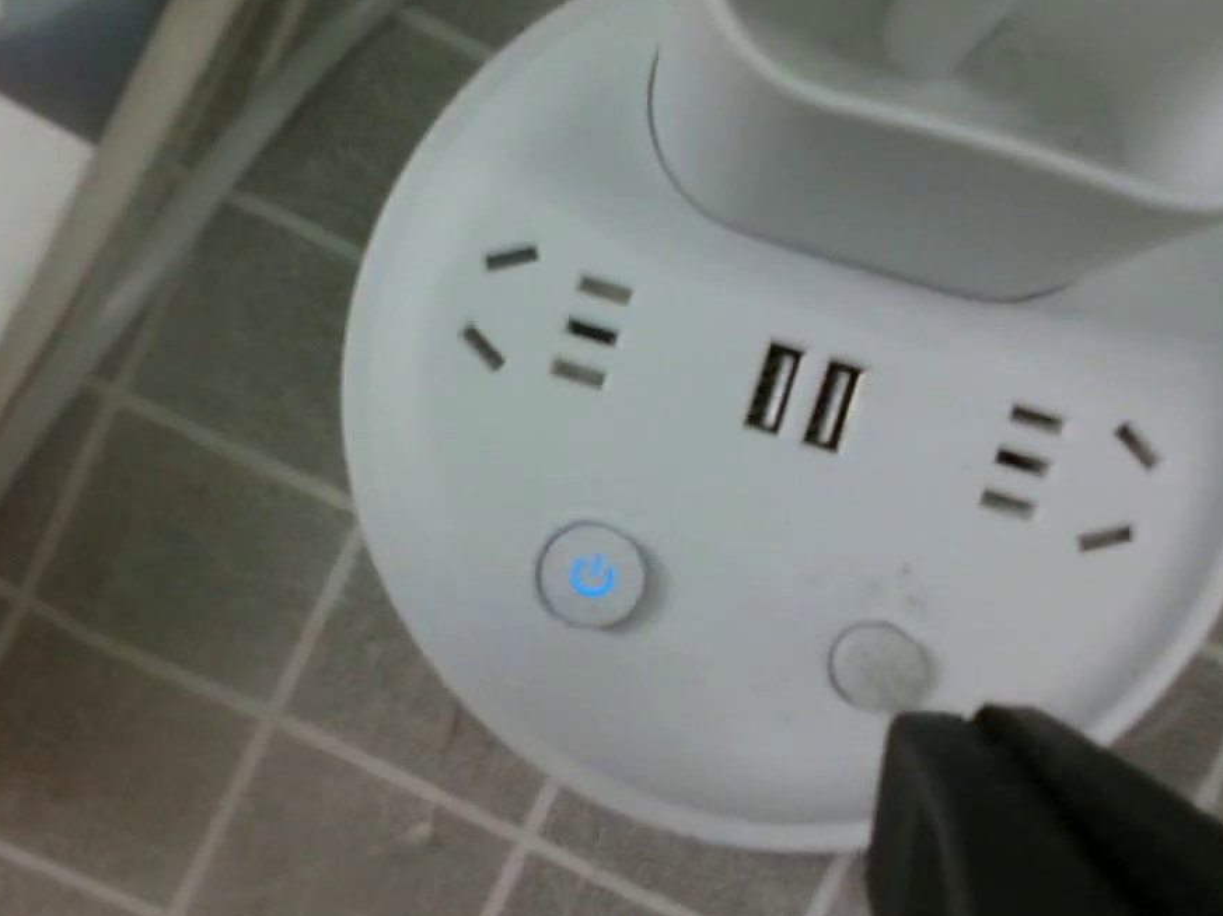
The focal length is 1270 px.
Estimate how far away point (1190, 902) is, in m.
0.09
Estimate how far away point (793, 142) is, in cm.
13.4
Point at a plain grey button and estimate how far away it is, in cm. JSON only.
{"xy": [879, 664], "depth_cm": 17.8}
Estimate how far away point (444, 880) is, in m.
0.21
